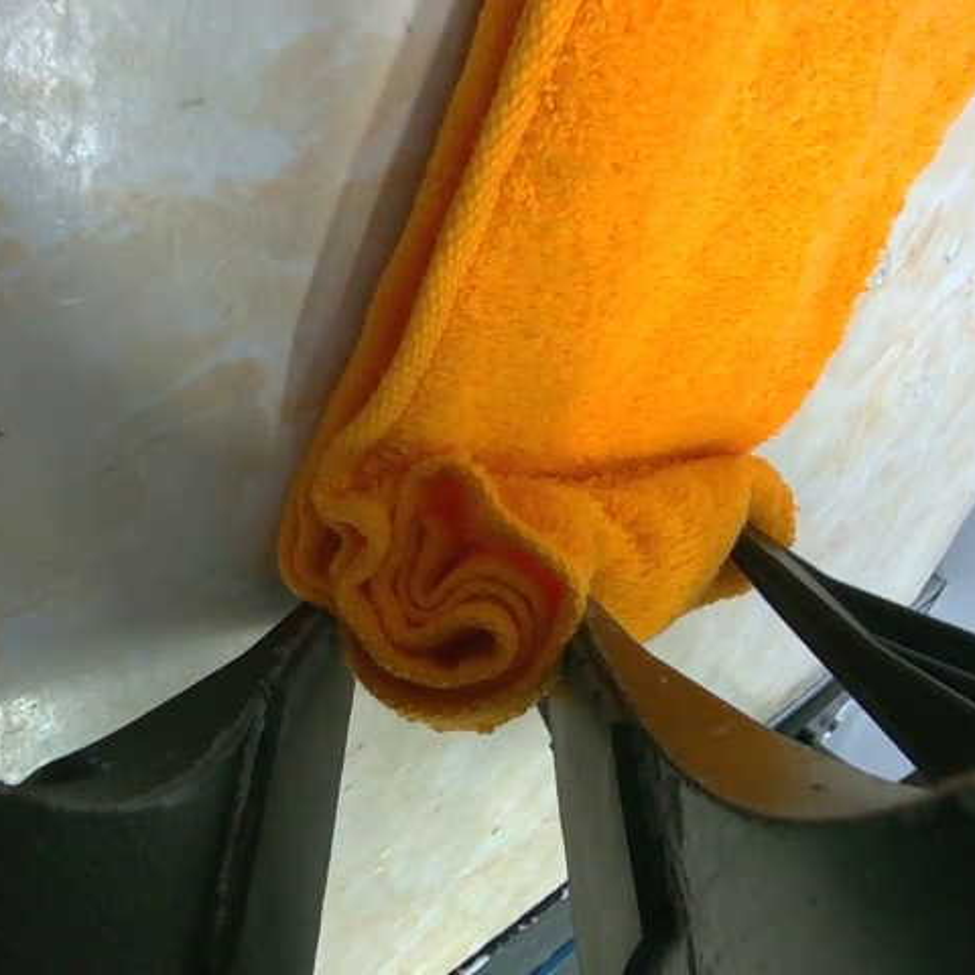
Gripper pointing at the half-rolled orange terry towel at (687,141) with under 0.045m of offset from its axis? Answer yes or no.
no
